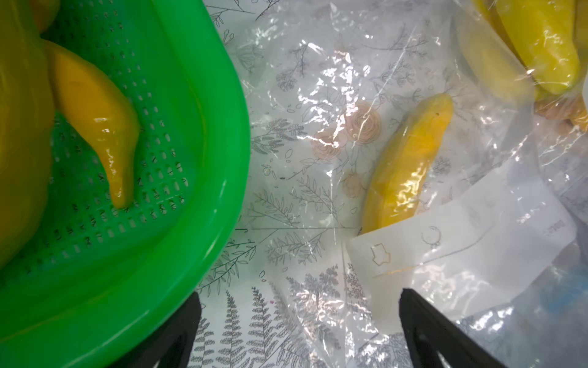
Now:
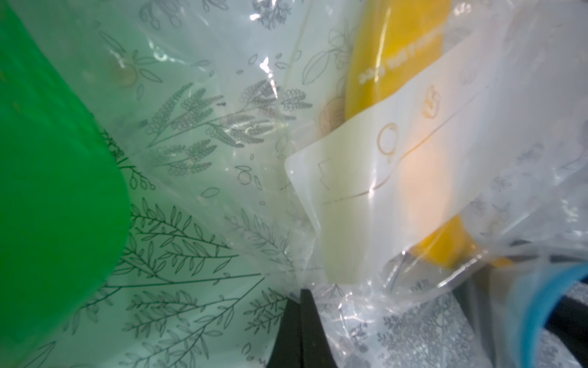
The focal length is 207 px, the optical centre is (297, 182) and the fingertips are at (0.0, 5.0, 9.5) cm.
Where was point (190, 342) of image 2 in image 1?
[229, 266]
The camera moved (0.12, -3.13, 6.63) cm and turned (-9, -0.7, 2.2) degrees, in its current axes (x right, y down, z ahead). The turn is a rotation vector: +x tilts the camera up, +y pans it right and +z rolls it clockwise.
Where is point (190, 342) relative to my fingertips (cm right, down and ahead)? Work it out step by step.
Same point in image 1: (229, 266)
Lens distortion: small
Without the rotation = (229, 266) rotated by (9, 0.7, -2.2) degrees = (238, 232)
Disparity in y = 232 − 342 = -110 px
Pixels from centre = 232 − 182 = 50 px
Depth = (focal length × move down − pixels from centre × move ahead) / disparity = (207 × (-3.13) − 50 × 6.63) / (-110) = (-647.91 − 331.5) / (-110) = -979.41 / (-110) = 8.9 cm
Right of the camera ≈ -4.6 cm
Down from the camera ≈ 6.5 cm
Offset = (right, down, depth) − fingertips = (-4.6, 6.5, 8.9) − (0.0, 5.0, 9.5) = (-4.6, 1.5, -0.6) cm
Is that point where the fingertips would close? maybe
